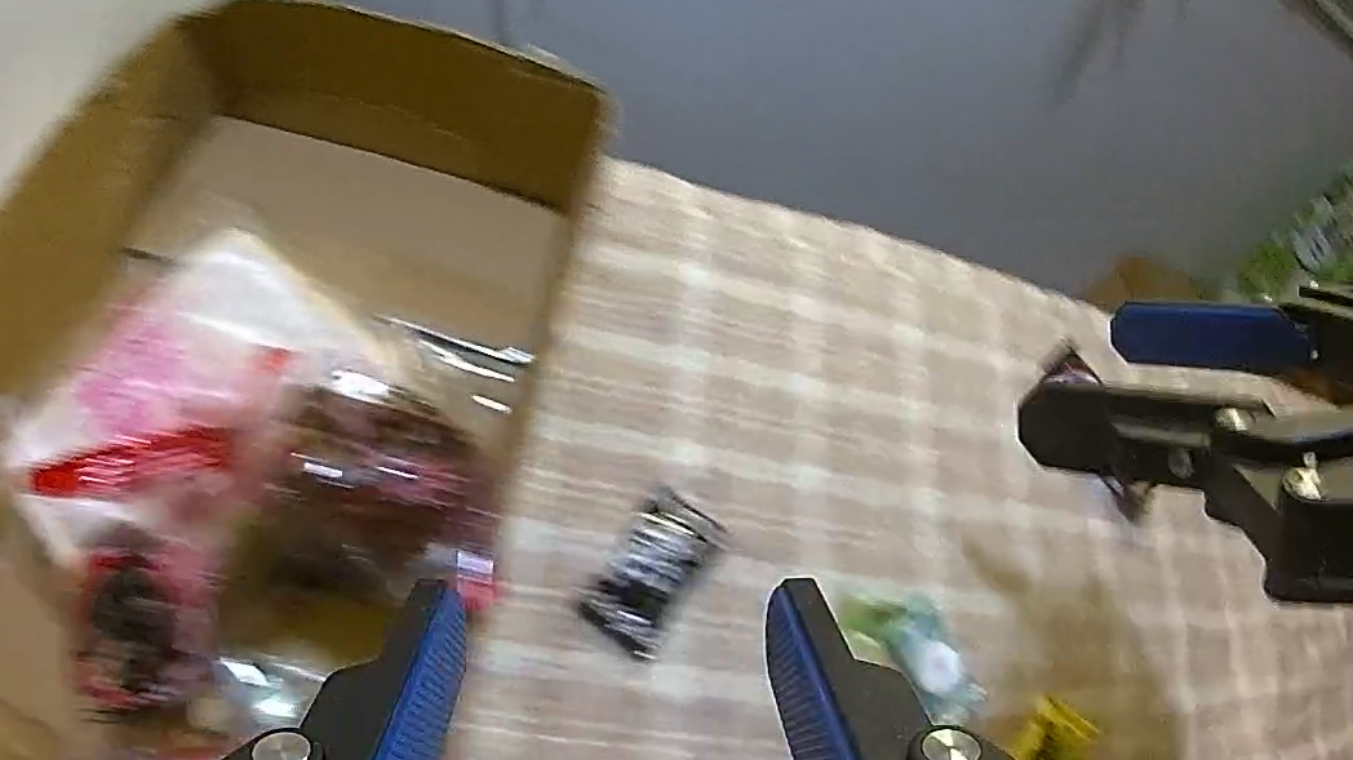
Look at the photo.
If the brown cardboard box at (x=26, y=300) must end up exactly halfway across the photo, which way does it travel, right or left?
right
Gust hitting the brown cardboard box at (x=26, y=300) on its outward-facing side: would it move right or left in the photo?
right
